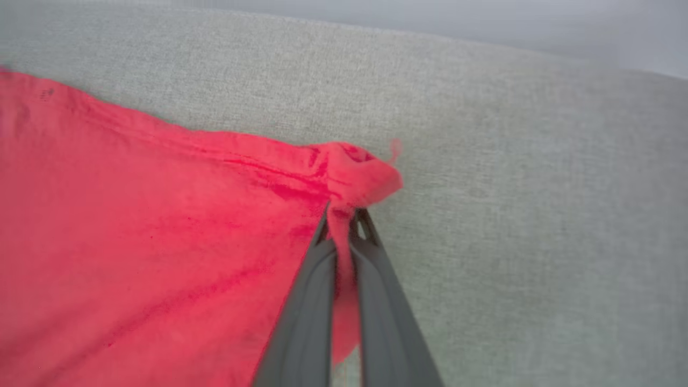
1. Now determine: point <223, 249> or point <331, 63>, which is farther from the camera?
Point <331, 63>.
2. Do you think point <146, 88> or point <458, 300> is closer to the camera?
Point <458, 300>.
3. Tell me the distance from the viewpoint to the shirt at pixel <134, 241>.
~15.4 cm.
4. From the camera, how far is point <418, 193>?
~16.0 cm.
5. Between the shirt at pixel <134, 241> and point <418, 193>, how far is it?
~17.4 cm.
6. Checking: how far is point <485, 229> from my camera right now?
~15.7 cm.
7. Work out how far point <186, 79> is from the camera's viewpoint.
~17.7 cm.
